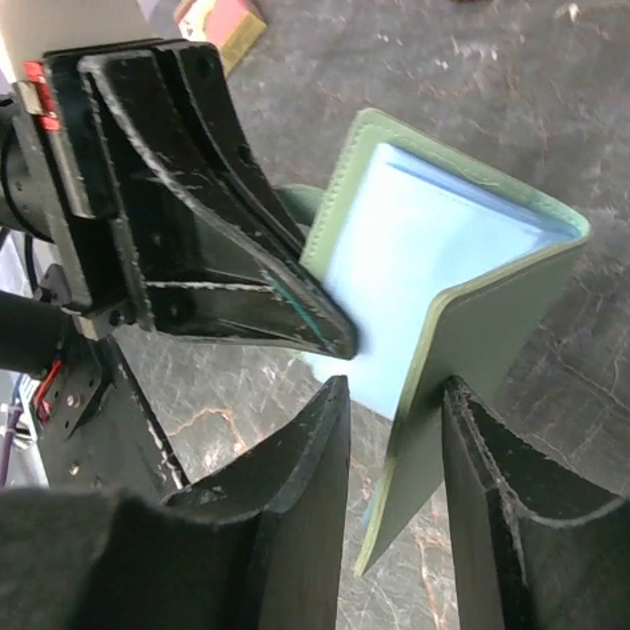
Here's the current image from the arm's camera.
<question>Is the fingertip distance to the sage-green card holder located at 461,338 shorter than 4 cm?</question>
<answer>yes</answer>
